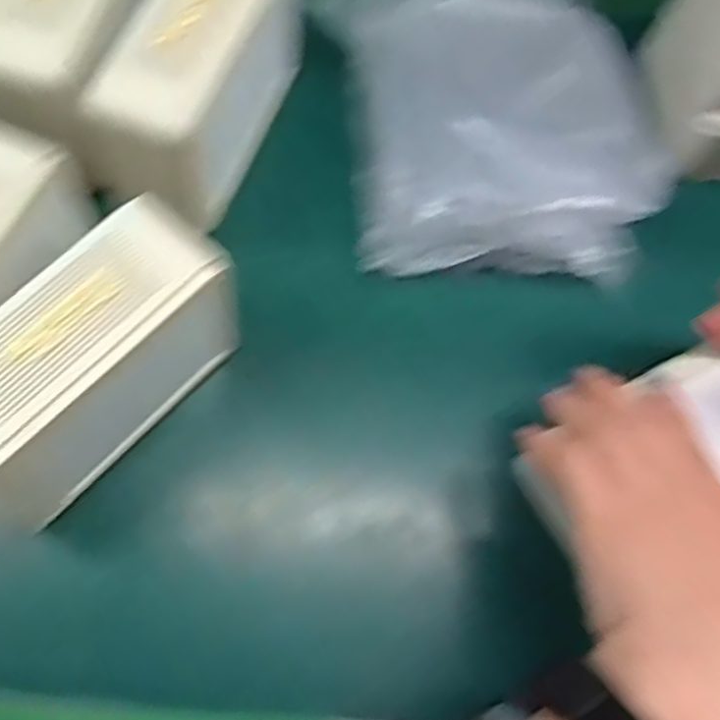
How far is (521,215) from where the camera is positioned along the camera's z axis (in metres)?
0.397

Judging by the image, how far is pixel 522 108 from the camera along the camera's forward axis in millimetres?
406

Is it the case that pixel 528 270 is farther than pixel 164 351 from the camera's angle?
Yes

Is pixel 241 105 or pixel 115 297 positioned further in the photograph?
pixel 241 105

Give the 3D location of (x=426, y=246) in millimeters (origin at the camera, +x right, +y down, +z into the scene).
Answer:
(33, -61, 404)

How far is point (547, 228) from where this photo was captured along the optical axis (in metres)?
0.406

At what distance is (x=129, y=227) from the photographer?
0.315 metres

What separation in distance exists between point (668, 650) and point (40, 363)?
0.798ft

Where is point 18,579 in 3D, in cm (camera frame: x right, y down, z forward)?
(-17.3, 11.0, 36.6)

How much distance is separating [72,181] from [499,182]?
0.217m

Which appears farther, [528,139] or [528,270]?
[528,270]

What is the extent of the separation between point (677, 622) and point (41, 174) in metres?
0.301

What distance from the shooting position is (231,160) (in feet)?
1.322

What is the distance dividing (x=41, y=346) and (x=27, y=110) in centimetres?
13.8

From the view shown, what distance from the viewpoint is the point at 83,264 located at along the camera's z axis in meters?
0.306

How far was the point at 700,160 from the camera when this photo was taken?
0.457 metres

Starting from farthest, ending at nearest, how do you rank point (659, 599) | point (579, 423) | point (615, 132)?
point (615, 132)
point (579, 423)
point (659, 599)

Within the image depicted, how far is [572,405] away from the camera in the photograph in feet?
1.177

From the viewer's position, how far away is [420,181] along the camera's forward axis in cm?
40.8

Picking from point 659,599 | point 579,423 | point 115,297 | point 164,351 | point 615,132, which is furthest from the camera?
point 615,132

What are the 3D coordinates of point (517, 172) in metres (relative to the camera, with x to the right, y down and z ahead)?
(0.078, -0.097, 0.397)

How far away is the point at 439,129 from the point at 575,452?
18.7 cm

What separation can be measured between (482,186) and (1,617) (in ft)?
1.074
